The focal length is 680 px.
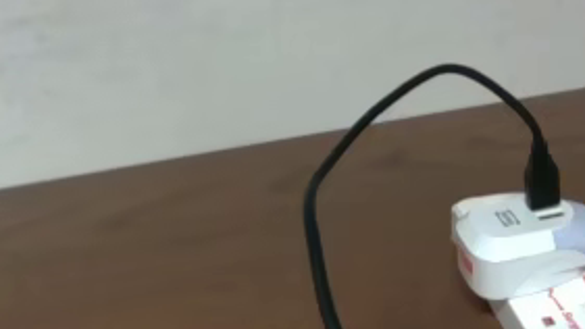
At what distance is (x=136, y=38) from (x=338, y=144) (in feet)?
0.640

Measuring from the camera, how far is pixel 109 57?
598mm

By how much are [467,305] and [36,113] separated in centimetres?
42.2

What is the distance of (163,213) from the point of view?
0.541 m

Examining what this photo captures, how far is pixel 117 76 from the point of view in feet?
1.985

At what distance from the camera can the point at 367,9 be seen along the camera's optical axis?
59.7 cm

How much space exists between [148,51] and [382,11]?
0.672 feet

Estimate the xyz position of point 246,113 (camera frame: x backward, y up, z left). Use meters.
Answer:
(-0.630, 0.046, 0.042)

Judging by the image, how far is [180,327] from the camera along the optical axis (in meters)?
0.403

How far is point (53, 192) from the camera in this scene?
23.96 inches

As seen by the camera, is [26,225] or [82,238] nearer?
[82,238]

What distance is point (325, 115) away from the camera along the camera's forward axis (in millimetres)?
637

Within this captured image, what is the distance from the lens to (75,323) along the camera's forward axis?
42.5 cm

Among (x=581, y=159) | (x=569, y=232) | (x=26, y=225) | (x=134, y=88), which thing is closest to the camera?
(x=569, y=232)

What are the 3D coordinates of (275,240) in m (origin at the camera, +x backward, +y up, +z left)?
(-0.477, -0.054, 0.012)

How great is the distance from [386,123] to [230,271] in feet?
0.802

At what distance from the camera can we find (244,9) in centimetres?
58.9

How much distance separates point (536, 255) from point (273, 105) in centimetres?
33.9

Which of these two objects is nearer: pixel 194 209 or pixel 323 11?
pixel 194 209

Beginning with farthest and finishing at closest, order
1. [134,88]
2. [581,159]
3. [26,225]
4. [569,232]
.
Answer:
[134,88] > [26,225] > [581,159] > [569,232]

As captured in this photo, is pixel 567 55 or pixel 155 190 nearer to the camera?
pixel 155 190

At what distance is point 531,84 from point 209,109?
0.993 ft

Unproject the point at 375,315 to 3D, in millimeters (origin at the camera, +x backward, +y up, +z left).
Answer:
(-385, -88, -48)
